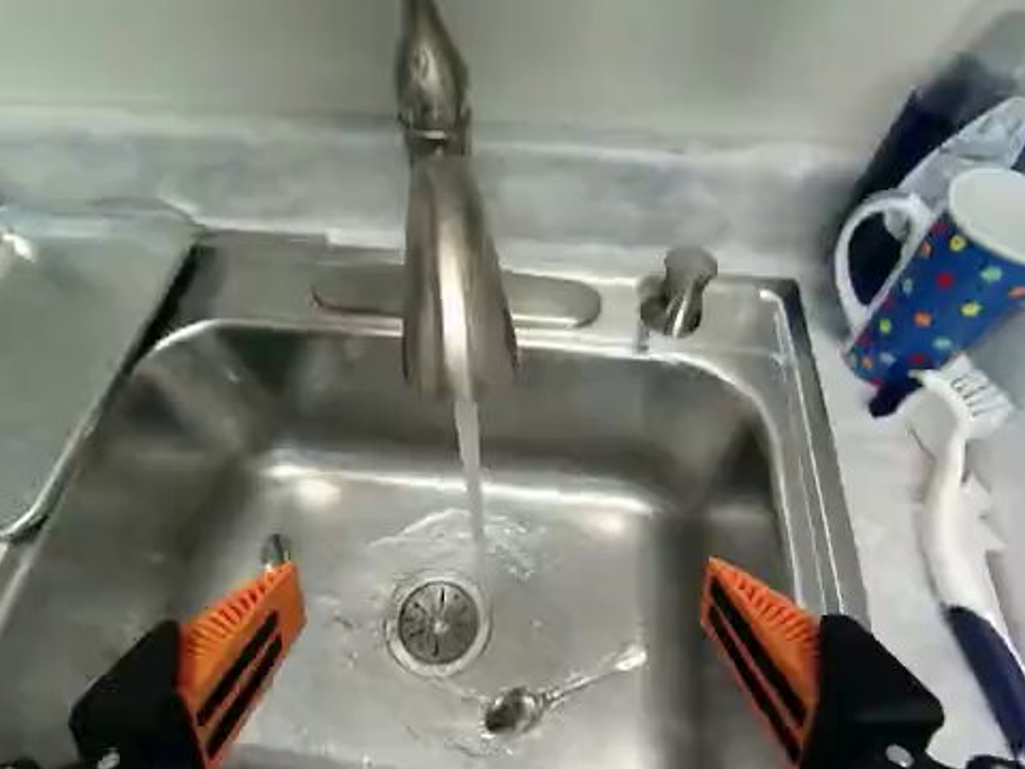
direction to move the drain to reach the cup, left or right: right
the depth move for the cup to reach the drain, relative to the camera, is farther
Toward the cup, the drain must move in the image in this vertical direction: up.
